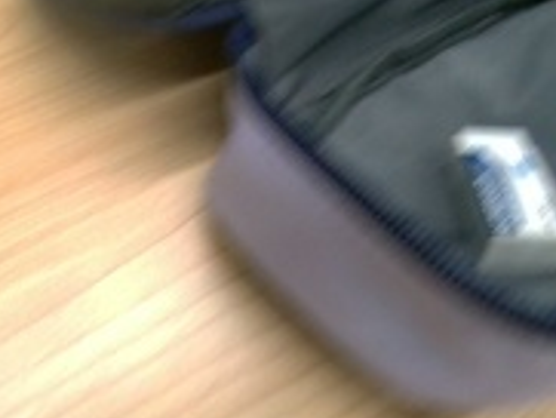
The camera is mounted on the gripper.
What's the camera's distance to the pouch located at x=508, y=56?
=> 0.23 meters.
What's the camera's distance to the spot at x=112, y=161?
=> 0.18 meters.
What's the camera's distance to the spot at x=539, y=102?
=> 0.22 meters.
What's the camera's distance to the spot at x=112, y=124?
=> 0.19 meters.
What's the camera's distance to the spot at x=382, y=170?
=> 0.19 meters.
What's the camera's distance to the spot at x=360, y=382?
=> 0.16 meters.
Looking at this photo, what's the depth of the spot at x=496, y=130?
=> 0.21 meters.
